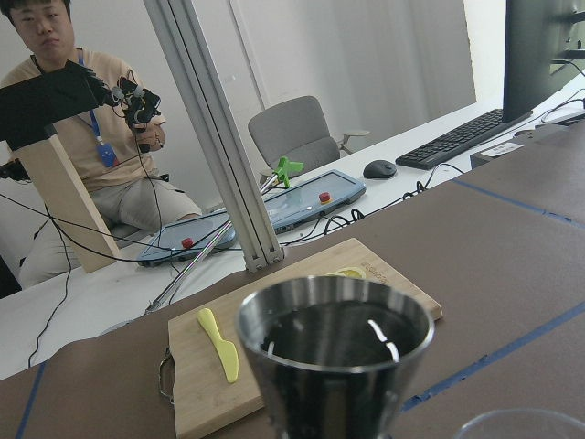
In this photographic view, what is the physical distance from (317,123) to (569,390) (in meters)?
2.08

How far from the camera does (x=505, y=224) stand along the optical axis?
641 millimetres

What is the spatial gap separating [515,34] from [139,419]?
0.94 metres

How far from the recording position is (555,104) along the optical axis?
4.345ft

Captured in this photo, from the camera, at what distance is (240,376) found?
0.50 metres

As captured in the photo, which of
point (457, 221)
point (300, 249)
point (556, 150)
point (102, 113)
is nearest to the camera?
point (457, 221)

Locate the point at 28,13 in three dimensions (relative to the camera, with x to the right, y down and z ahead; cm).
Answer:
(-82.0, -64.8, 130.9)

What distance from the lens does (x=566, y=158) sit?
2.529 feet

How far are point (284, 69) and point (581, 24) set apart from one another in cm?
181.6

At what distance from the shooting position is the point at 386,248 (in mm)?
684

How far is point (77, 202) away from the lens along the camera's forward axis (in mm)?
1204

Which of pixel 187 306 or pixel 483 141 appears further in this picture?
pixel 483 141

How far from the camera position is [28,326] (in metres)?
1.07

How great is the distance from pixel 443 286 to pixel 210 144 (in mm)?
394

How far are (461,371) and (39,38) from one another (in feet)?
5.06

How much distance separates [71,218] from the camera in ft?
3.97

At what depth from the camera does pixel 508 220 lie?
0.65 metres

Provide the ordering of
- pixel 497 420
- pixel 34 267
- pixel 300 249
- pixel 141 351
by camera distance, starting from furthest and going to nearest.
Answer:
pixel 34 267 > pixel 300 249 > pixel 141 351 > pixel 497 420

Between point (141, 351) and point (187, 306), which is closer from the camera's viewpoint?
point (141, 351)

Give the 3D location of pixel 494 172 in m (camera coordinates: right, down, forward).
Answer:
(0.384, -0.095, 0.812)

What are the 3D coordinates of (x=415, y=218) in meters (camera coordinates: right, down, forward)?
(0.214, -0.007, 0.744)

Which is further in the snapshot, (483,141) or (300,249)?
(483,141)

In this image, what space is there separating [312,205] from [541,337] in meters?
0.75
